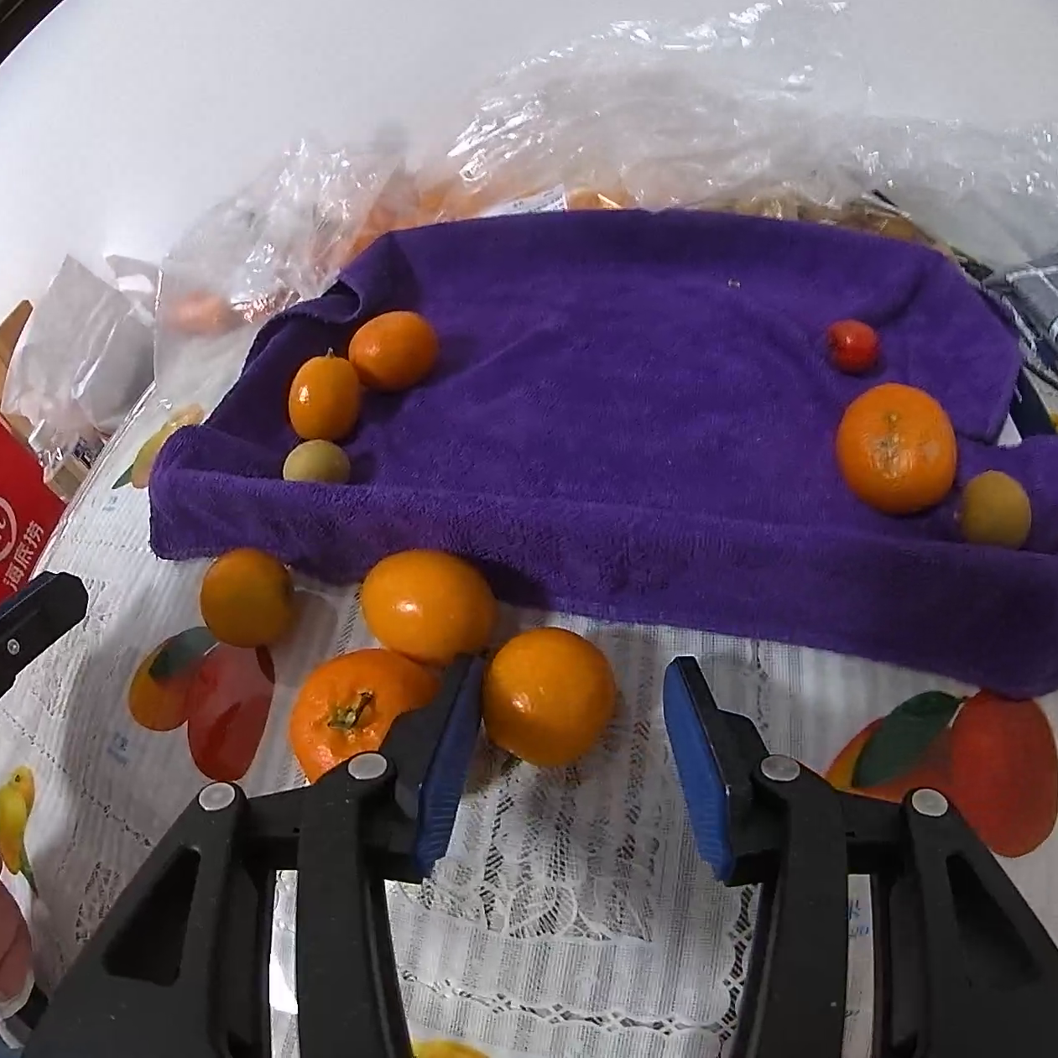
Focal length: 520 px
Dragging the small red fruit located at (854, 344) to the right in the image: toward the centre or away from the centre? away from the centre
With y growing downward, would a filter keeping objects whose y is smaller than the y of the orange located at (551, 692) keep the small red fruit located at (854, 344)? yes
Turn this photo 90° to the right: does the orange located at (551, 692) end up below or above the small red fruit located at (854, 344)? above
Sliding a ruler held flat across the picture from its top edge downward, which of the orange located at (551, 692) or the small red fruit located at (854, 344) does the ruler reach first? the small red fruit
